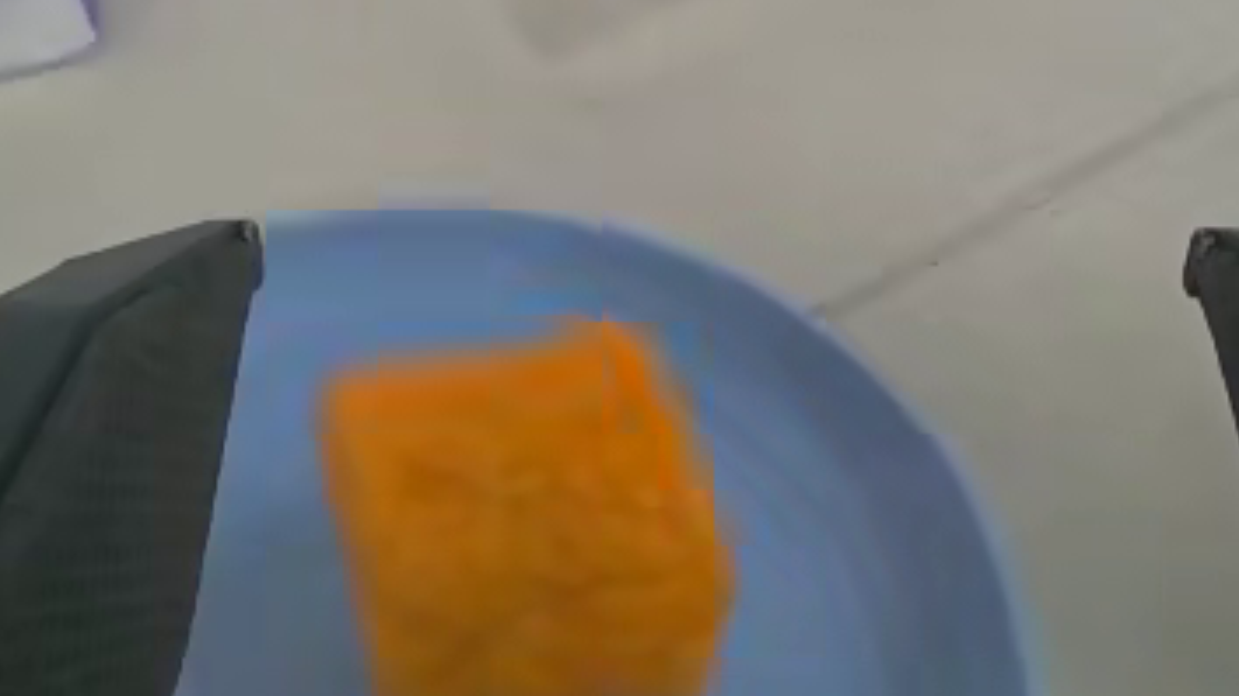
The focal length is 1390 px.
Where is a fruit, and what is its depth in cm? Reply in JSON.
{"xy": [526, 540], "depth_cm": 18.9}
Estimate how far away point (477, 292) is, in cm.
28.8
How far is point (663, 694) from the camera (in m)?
0.206
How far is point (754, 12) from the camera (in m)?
0.398
